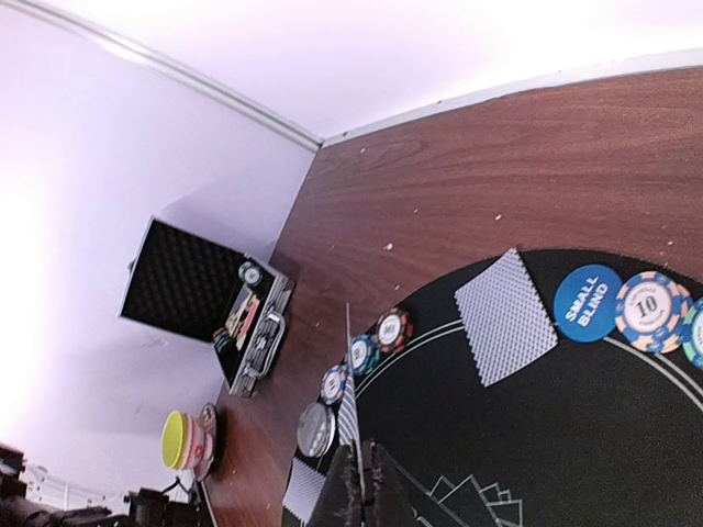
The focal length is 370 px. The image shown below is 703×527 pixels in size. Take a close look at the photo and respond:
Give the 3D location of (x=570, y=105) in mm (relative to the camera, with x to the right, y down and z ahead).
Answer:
(179, -130, 259)

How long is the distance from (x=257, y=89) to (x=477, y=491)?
0.69m

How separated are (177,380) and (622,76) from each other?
0.86m

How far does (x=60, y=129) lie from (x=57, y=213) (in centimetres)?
16.3

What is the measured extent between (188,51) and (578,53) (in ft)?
2.01

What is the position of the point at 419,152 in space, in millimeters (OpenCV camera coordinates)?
(72, -127, 421)

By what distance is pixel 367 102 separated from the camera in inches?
21.34

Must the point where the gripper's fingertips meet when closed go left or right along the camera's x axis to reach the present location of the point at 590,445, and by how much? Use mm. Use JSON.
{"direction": "right", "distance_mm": 128}

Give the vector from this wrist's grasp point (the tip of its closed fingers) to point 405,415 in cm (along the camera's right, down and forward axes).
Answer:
(3.8, 7.2, 19.4)

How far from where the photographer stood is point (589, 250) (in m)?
0.21

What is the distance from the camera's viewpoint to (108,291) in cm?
61.0

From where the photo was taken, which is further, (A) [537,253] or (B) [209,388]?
(B) [209,388]

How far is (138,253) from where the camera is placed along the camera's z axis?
0.59 metres

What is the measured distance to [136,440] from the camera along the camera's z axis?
654 millimetres

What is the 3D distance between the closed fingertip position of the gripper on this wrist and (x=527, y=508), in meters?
0.16

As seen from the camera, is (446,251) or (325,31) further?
(325,31)

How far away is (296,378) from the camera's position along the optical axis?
45.8 centimetres

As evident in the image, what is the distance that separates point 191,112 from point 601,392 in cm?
76.6

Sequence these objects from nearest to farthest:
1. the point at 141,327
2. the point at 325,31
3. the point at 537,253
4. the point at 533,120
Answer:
1. the point at 537,253
2. the point at 533,120
3. the point at 325,31
4. the point at 141,327

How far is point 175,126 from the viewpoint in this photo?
2.104 feet

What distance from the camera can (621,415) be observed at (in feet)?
0.51

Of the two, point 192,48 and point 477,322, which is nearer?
point 477,322

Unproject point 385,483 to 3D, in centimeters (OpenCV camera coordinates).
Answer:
(0.6, 4.7, 6.9)

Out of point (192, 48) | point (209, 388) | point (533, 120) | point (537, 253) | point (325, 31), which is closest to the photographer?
point (537, 253)

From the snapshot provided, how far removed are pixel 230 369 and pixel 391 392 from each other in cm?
38.4

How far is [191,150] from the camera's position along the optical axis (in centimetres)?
66.3

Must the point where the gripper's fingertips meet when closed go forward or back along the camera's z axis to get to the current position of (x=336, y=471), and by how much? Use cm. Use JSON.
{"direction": "back", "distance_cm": 1.7}
